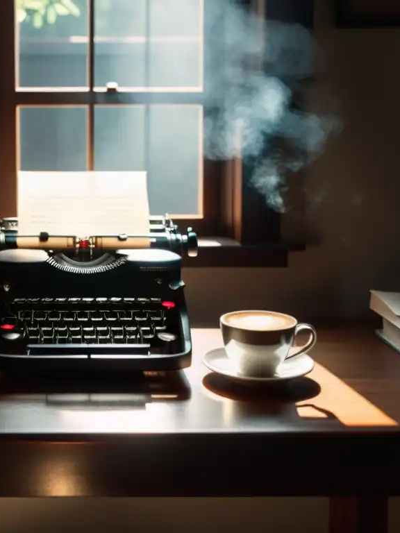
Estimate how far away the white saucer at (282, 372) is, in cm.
150.1
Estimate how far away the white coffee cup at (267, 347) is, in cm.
144.5
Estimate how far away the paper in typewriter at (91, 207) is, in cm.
169.9
